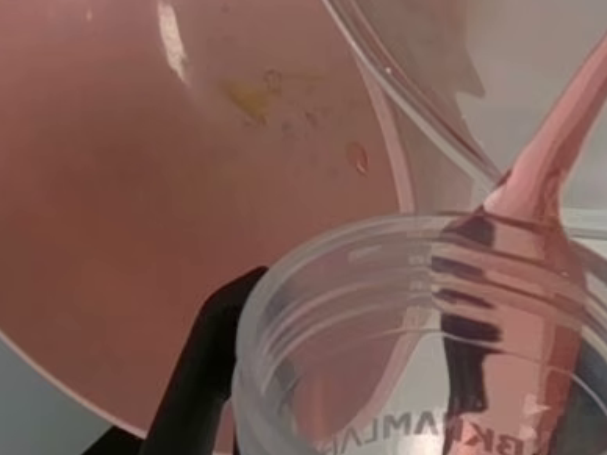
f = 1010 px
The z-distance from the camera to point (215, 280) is 26.2 cm.
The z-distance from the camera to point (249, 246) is 26.4 cm.
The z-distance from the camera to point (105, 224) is 26.5 cm.
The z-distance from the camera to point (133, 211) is 26.8 cm.
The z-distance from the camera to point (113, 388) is 24.3 cm.
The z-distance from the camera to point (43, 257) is 25.7 cm.
